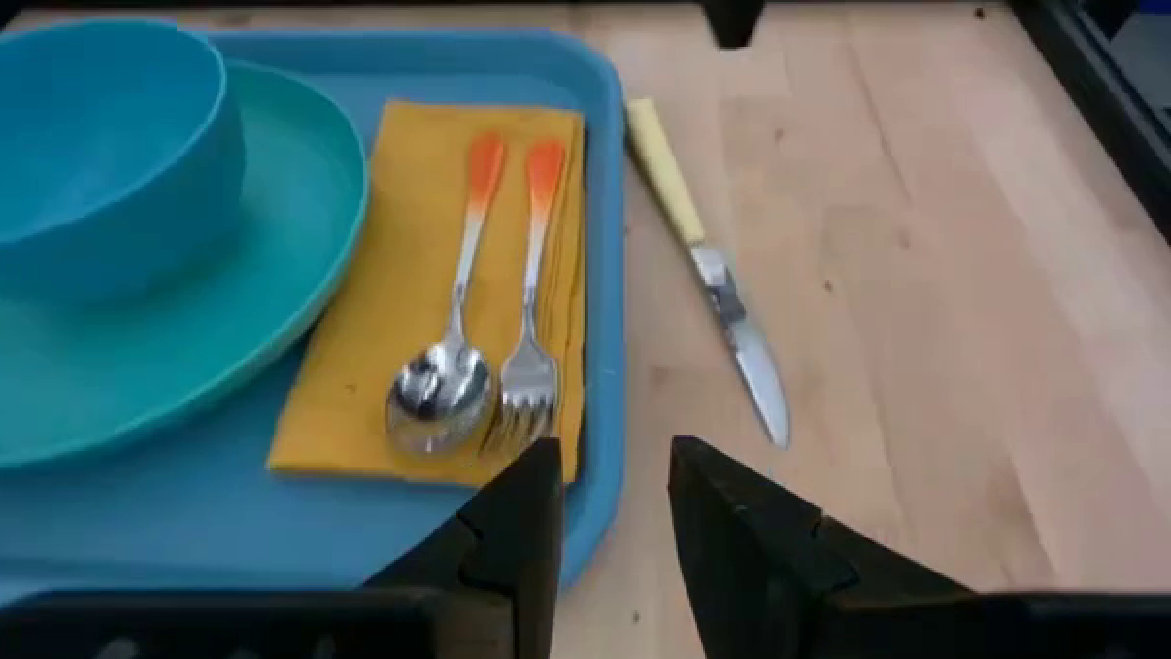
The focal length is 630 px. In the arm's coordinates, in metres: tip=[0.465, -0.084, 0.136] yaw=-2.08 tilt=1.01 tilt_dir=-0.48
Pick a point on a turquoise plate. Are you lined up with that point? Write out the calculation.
Turquoise plate: pixel (125, 370)
Spot straight below the gripper: (598, 644)
Gap right in the picture ≈ -0.206 m
Gap up in the picture ≈ 0.110 m
Picture right, in the arm's axes = (cos(yaw), sin(yaw)) = (cos(-2.08), sin(-2.08)) = (-0.487, -0.873)
Picture up, in the arm's axes = (-sin(yaw), cos(yaw)) = (0.873, -0.487)
Move = gap right × picture right + gap up × picture up = -0.206 × (-0.487, -0.873) + 0.110 × (0.873, -0.487) = (0.196, 0.126) m
New position = tip + move = (0.465, -0.084) + (0.196, 0.126) = (0.661, 0.042) m
Length of the move = √(0.196² + 0.126²) = 0.233 m
Lined up (within 0.02 m)? 0.233 ≥ 0.02, so no
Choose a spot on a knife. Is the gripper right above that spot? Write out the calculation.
Knife: pixel (715, 292)
Spot straight below the gripper: (598, 644)
Gap right in the picture ≈ 0.061 m
Gap up in the picture ≈ 0.152 m
Picture right, in the arm's axes = (cos(yaw), sin(yaw)) = (cos(-2.08), sin(-2.08)) = (-0.487, -0.873)
Picture up, in the arm's axes = (-sin(yaw), cos(yaw)) = (0.873, -0.487)
Move = gap right × picture right + gap up × picture up = 0.061 × (-0.487, -0.873) + 0.152 × (0.873, -0.487) = (0.103, -0.127) m
New position = tip + move = (0.465, -0.084) + (0.103, -0.127) = (0.568, -0.211) m
Length of the move = √(0.103² + (-0.127)²) = 0.164 m
Lined up (within 0.02 m)? 0.164 ≥ 0.02, so no
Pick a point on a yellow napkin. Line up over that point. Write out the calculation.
Yellow napkin: pixel (366, 331)
Spot straight below the gripper: (598, 644)
Gap right in the picture ≈ -0.099 m
Gap up in the picture ≈ 0.127 m
Picture right, in the arm's axes = (cos(yaw), sin(yaw)) = (cos(-2.08), sin(-2.08)) = (-0.487, -0.873)
Picture up, in the arm's axes = (-sin(yaw), cos(yaw)) = (0.873, -0.487)
Move = gap right × picture right + gap up × picture up = -0.099 × (-0.487, -0.873) + 0.127 × (0.873, -0.487) = (0.159, 0.025) m
New position = tip + move = (0.465, -0.084) + (0.159, 0.025) = (0.624, -0.059) m
Length of the move = √(0.159² + 0.025²) = 0.161 m
Lined up before moving (within 0.02 m)? 0.161 ≥ 0.02, so no
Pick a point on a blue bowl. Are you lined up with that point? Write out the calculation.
Blue bowl: pixel (74, 137)
Spot straight below the gripper: (598, 644)
Gap right in the picture ≈ -0.252 m
Gap up in the picture ≈ 0.219 m
Picture right, in the arm's axes = (cos(yaw), sin(yaw)) = (cos(-2.08), sin(-2.08)) = (-0.487, -0.873)
Picture up, in the arm's axes = (-sin(yaw), cos(yaw)) = (0.873, -0.487)
Move = gap right × picture right + gap up × picture up = -0.252 × (-0.487, -0.873) + 0.219 × (0.873, -0.487) = (0.314, 0.113) m
New position = tip + move = (0.465, -0.084) + (0.314, 0.113) = (0.779, 0.029) m
Length of the move = √(0.314² + 0.113²) = 0.334 m
Lined up (within 0.02 m)? 0.334 ≥ 0.02, so no
